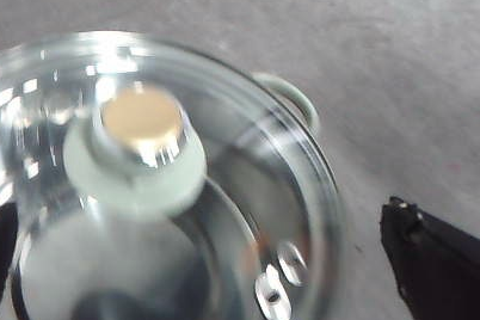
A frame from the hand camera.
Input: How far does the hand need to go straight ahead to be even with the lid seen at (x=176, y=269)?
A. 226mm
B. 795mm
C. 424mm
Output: A
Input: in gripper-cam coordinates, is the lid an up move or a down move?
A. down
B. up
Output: A
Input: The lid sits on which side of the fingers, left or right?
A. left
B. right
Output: A
